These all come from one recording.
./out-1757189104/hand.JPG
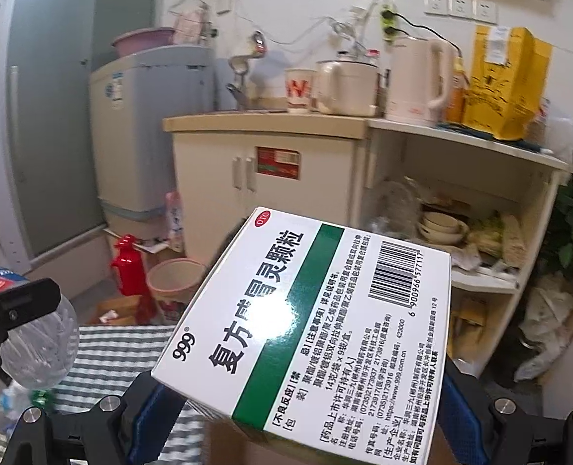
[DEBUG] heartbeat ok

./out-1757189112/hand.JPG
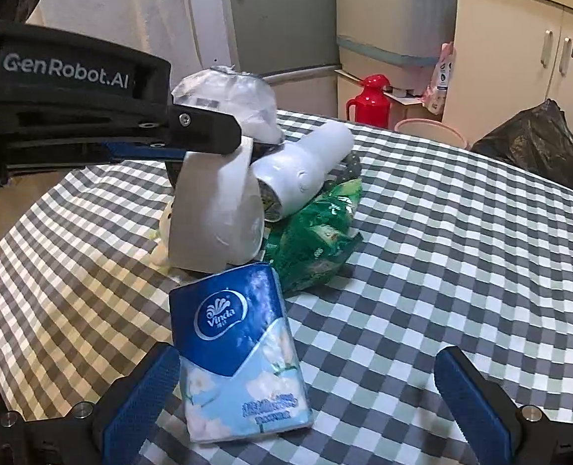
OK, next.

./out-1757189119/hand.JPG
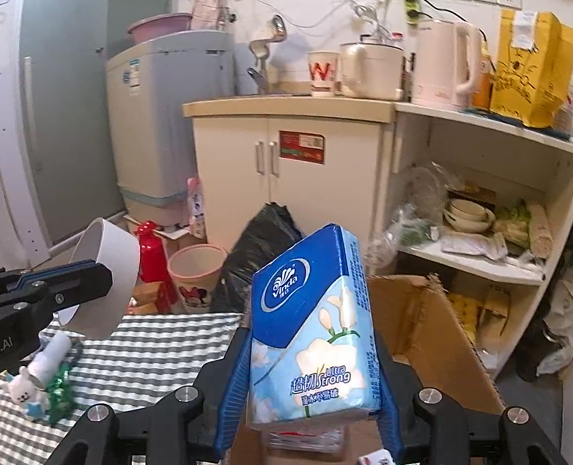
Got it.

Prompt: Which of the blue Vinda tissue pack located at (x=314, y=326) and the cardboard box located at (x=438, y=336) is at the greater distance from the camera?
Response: The cardboard box sits farther back.

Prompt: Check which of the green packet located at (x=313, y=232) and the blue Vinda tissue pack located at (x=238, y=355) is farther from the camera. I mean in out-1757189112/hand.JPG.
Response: I'd go with the green packet.

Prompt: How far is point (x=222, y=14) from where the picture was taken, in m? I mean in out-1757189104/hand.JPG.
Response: It's roughly 1.201 m from the lens.

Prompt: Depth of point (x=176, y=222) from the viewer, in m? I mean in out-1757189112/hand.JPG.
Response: It's about 0.157 m away.

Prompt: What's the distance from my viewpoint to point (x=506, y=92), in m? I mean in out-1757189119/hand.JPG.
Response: About 0.577 m from the camera.

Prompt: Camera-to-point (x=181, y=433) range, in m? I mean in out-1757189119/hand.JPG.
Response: Somewhere near 0.060 m.

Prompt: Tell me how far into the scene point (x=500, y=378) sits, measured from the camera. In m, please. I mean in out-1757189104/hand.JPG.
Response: The camera is 0.818 m from point (x=500, y=378).

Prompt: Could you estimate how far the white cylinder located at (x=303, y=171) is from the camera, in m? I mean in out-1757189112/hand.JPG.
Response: I'd estimate 0.176 m.

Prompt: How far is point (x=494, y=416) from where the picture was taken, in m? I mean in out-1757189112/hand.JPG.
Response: Depth: 0.057 m.

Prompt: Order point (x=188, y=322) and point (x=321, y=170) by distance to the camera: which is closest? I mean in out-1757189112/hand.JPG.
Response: Closer: point (x=188, y=322)

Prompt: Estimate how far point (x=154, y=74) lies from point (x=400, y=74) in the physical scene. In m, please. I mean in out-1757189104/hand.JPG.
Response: About 0.869 m.

